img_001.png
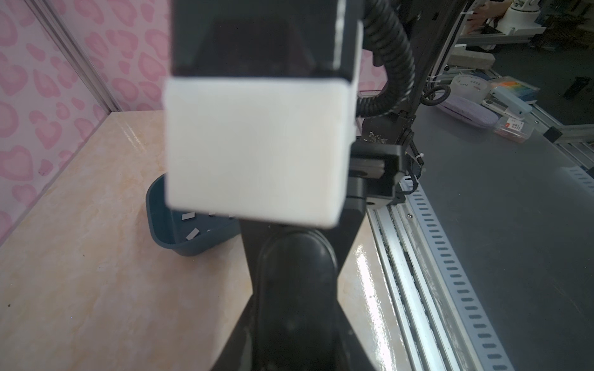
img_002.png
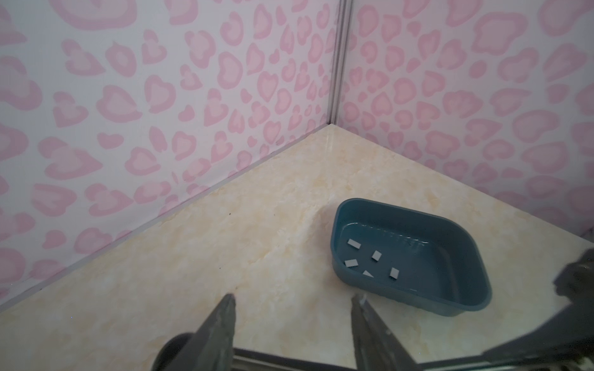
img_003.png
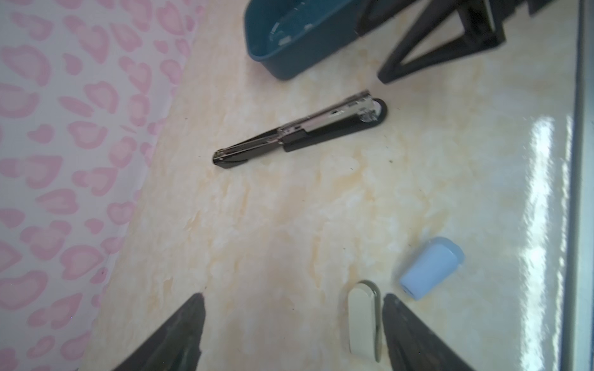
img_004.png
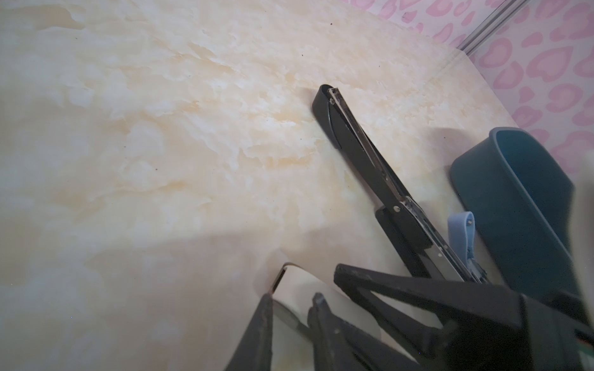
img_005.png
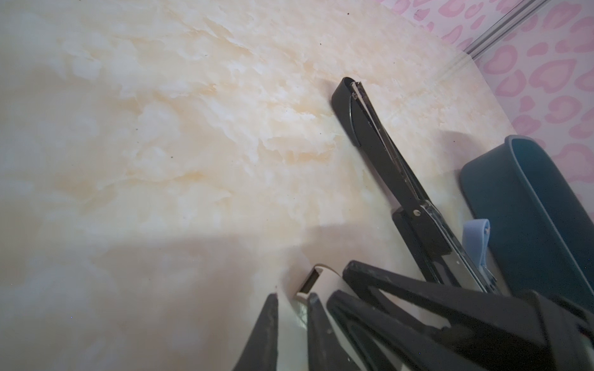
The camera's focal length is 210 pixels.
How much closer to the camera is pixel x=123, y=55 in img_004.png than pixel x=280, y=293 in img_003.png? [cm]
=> 10.5 centimetres.
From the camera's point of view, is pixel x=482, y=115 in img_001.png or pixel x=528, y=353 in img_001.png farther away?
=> Pixel x=482, y=115 in img_001.png.
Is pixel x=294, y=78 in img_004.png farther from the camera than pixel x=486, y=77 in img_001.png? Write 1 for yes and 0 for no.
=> 0
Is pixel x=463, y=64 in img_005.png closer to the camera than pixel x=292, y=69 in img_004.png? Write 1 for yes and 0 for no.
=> 0
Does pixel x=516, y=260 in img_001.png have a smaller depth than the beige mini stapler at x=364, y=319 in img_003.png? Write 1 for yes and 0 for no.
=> 0
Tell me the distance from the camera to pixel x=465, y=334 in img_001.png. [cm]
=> 31.3 centimetres.
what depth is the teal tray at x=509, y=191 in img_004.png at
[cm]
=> 24.2 centimetres.
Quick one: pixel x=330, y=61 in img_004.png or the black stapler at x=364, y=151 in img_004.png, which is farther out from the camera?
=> Pixel x=330, y=61 in img_004.png.
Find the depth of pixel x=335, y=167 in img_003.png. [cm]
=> 28.9 centimetres.
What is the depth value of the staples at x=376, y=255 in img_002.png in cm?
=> 42.6 centimetres.
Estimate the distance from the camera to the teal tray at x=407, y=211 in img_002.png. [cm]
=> 43.4 centimetres.
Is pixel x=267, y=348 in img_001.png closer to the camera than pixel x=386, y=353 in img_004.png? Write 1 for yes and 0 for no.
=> 1
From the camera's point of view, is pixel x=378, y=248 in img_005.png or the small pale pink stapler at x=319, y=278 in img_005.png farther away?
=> Pixel x=378, y=248 in img_005.png.
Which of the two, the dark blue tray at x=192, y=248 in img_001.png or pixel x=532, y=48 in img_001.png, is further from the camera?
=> Pixel x=532, y=48 in img_001.png.
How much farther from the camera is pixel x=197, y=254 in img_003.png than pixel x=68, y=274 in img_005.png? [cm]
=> 27.8 centimetres.
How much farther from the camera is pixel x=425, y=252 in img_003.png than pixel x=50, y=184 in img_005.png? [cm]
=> 9.0 centimetres.
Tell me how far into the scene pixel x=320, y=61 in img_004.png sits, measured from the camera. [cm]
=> 30.1 centimetres.
